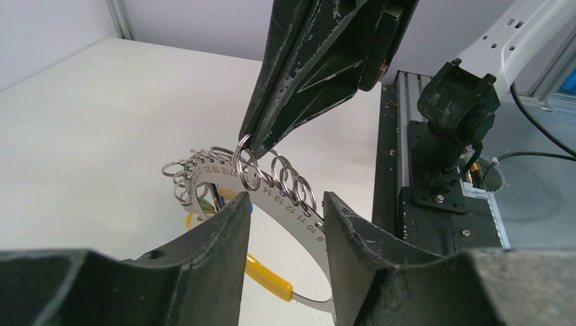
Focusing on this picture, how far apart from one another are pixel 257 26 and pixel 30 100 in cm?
47.7

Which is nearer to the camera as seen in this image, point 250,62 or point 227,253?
point 227,253

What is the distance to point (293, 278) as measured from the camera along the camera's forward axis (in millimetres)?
318

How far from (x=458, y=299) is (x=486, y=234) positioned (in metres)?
0.404

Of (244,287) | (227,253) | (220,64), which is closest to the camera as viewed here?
(227,253)

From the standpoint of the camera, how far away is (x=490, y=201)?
407mm

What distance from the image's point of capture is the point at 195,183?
0.179m

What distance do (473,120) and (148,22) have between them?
31.08 inches

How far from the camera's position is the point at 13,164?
0.414m

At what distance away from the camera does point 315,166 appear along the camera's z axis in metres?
0.445

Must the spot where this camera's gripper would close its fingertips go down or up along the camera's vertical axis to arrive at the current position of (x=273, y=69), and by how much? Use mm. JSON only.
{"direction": "up", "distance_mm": 62}

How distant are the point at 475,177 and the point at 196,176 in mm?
432

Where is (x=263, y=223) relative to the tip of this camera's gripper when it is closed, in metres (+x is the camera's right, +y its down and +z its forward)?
(-0.031, 0.056, 0.217)

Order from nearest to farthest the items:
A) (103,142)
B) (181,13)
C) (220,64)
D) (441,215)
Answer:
(441,215), (103,142), (220,64), (181,13)

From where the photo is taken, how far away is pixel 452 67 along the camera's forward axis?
36.7 cm

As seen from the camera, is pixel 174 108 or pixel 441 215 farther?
pixel 174 108

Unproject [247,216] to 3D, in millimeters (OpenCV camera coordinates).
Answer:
(-19, 23, 131)

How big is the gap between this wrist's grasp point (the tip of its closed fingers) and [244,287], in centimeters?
19.8

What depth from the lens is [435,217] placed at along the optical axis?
0.380 m

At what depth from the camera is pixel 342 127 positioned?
522mm

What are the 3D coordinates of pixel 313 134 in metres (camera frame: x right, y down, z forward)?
(0.039, -0.052, 0.502)

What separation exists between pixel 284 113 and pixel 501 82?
320 millimetres

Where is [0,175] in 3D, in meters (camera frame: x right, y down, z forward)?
(-0.399, 0.014, 0.399)

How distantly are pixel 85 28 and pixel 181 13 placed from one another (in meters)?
0.224

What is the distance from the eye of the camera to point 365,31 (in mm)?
151

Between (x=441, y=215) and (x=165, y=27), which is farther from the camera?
(x=165, y=27)

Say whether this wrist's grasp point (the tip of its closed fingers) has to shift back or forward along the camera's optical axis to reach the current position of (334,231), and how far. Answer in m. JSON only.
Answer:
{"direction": "back", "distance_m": 0.042}
